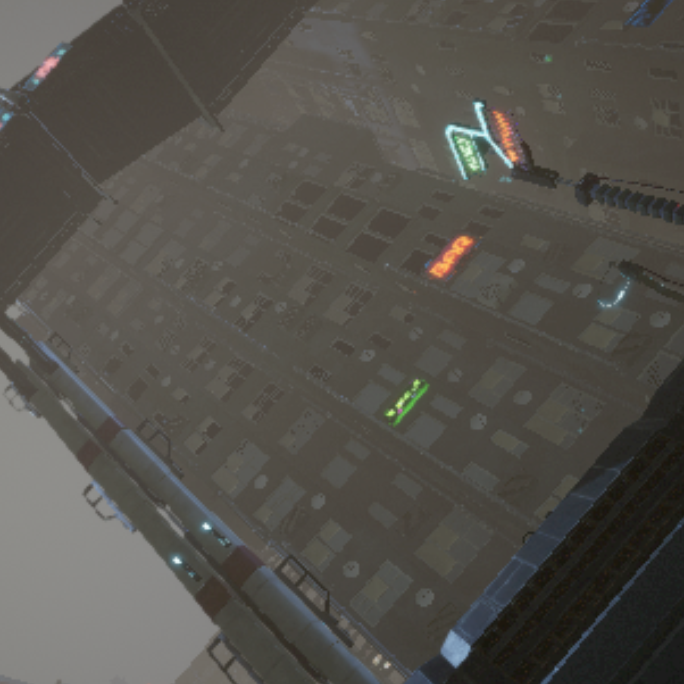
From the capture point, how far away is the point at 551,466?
24039 millimetres

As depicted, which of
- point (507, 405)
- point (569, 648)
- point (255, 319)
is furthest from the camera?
point (255, 319)

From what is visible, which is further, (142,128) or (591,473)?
(142,128)

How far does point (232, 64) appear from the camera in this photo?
3327cm

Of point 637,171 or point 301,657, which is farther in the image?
point 637,171

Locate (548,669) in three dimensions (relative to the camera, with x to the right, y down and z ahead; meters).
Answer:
(3.41, 5.41, 11.53)

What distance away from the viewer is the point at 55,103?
31558 mm

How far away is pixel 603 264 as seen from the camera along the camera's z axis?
98.7ft

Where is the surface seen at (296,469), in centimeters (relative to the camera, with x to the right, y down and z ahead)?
(-185, 516, 2854)

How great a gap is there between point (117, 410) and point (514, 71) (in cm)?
2776

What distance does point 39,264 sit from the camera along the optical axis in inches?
1345

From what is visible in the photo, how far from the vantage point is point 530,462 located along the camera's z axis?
24.4 meters

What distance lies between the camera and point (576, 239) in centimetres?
3127

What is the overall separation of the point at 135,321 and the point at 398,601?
25470 mm

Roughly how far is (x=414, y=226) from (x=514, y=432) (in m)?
11.9

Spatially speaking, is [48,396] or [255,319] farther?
[255,319]

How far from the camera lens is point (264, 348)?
32505mm

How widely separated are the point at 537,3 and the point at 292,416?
2261 centimetres

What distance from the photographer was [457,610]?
73.2ft

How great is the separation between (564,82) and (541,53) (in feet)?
5.58

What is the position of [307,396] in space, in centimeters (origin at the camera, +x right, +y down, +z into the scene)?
(-160, 259, 3267)

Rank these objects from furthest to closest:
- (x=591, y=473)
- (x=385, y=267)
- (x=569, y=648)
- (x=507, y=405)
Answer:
1. (x=385, y=267)
2. (x=507, y=405)
3. (x=591, y=473)
4. (x=569, y=648)

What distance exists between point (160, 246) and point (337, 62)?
17.3 m
